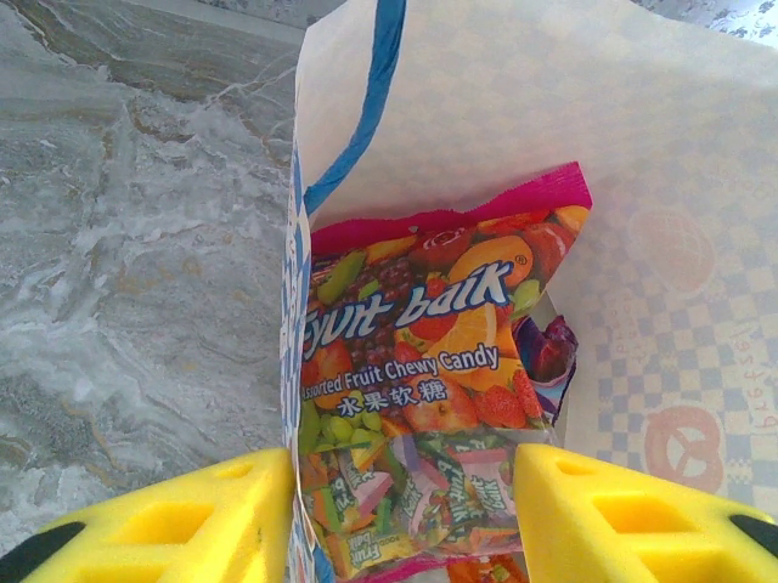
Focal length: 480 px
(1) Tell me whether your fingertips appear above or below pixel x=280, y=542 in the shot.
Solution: above
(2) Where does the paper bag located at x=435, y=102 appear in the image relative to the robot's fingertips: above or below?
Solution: above
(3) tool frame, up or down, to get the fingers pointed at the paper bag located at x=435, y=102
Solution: up
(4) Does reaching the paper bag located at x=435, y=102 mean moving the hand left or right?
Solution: right
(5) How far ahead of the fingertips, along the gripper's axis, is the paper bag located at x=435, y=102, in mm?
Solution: approx. 159 mm
